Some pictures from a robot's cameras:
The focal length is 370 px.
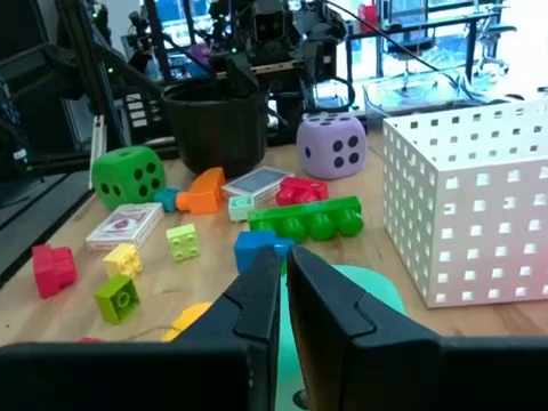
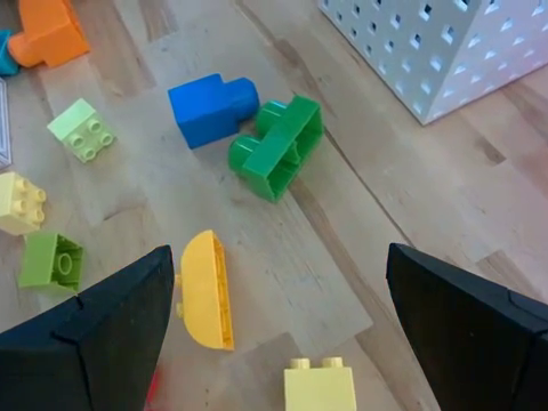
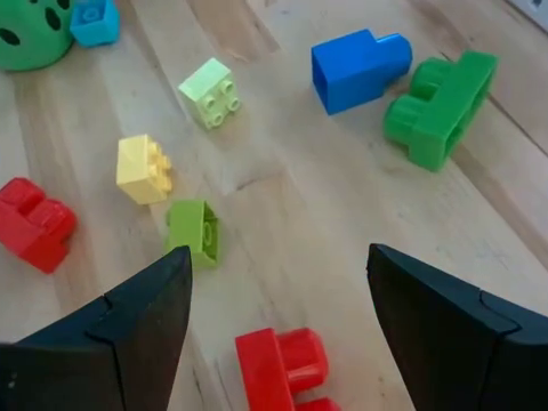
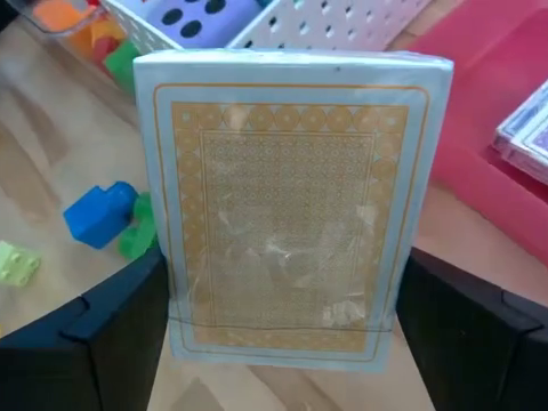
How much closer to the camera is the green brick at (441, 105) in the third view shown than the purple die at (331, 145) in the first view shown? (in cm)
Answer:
33.4 cm
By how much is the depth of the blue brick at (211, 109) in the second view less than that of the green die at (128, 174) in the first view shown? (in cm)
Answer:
27.9 cm
